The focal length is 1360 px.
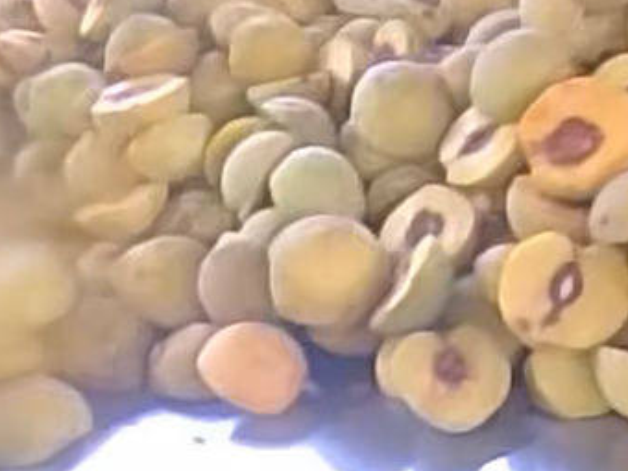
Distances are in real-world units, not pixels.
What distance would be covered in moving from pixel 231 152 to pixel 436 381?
0.270 m

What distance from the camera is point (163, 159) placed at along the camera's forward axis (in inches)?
38.80

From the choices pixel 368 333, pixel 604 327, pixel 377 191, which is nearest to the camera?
pixel 604 327

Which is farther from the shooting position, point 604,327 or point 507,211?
point 507,211

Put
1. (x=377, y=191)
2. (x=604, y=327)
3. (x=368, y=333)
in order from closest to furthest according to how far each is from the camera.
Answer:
(x=604, y=327) < (x=368, y=333) < (x=377, y=191)

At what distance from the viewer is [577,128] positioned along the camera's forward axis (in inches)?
31.43

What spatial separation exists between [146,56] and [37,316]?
0.871ft

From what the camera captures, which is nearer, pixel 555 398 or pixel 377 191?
pixel 555 398

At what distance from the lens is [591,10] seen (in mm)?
903

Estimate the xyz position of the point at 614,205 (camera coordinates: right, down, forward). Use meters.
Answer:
(0.169, -0.017, 0.751)

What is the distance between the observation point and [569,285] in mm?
736

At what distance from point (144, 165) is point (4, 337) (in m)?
0.167

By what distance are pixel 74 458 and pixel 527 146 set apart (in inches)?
12.90

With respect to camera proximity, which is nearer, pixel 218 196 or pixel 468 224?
pixel 468 224

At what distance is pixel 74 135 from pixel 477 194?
0.332 m

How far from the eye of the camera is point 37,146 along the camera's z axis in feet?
3.501

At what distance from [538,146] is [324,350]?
18.5 cm

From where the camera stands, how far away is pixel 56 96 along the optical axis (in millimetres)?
1075

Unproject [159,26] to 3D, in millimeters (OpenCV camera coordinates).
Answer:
(-118, -162, 1084)

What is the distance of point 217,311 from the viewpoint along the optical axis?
2.836 feet

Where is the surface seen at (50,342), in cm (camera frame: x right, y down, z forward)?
(-16.4, 6.8, 88.6)

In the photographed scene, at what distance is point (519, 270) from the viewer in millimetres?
748

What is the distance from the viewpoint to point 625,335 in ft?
2.373
